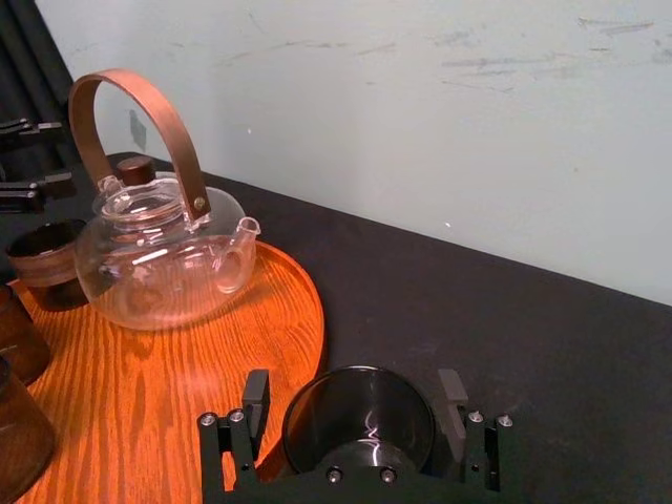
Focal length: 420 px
how far away is the spot at pixel (174, 187) from the spot at pixel (217, 343)
Answer in millimeters. No need to be exact. Just the number. 129
What distance is the spot at pixel (566, 351) from the camera at? Answer in millimeters. No need to be exact. Just the number. 278
Between the spot at pixel (42, 453) and the spot at pixel (280, 318), which is nearer the lens? spot at pixel (42, 453)
If you stretched a string from the spot at pixel (42, 453) straight to the spot at pixel (566, 351), how long would it be? Answer in millimeters. No need to be exact. Just the number. 334
Distance from camera to the spot at pixel (174, 187): does it exceed 170 mm? True or false? True
I need to know: is the spot at pixel (322, 297) over 500 mm from the camera? True or false? False
How far off is the spot at pixel (377, 333) from whoever took this picture? Answer in millimeters. No need to be exact. Just the number. 313
How long would a straight line from the spot at pixel (377, 333) to the spot at pixel (280, 318) be? Answer in millimeters. No need to be exact. Just the number. 79
